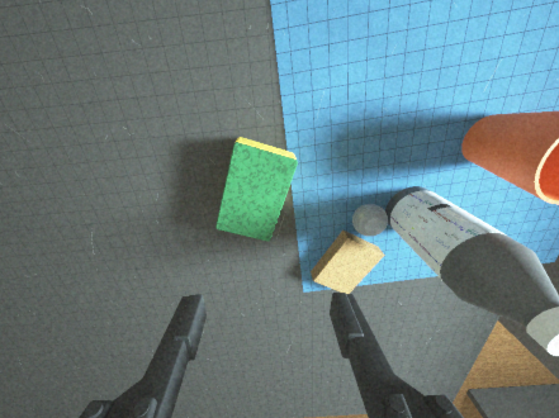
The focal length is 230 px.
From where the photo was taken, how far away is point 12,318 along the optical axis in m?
0.357

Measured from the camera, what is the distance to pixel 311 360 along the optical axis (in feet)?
1.466

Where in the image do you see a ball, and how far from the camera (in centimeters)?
(369, 219), 27.4 centimeters

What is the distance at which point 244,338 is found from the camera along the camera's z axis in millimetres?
409

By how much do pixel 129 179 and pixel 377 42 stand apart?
0.299 meters

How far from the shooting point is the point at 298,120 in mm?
257

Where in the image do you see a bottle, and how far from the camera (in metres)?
(488, 269), 0.181 metres

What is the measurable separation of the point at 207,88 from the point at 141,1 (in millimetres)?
83

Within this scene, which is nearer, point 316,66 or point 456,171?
point 316,66

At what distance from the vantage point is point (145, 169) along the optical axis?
268 millimetres

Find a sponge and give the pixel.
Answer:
(255, 189)

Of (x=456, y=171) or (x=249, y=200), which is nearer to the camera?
(x=249, y=200)

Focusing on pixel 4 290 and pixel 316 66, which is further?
pixel 4 290

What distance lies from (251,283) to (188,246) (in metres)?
0.111

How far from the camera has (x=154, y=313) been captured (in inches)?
14.56

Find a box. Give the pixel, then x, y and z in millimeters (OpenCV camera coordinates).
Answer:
[346,262], at (88, 75, 318)

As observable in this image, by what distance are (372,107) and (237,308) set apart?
13.38 inches

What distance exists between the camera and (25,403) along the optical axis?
46.7 cm

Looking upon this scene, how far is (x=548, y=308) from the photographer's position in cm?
15.6

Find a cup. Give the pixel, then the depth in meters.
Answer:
[527, 148], 0.204 meters

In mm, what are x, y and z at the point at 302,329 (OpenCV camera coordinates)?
(37, 216, 406)

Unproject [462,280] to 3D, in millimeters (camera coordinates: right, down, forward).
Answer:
(144, 59, 193)
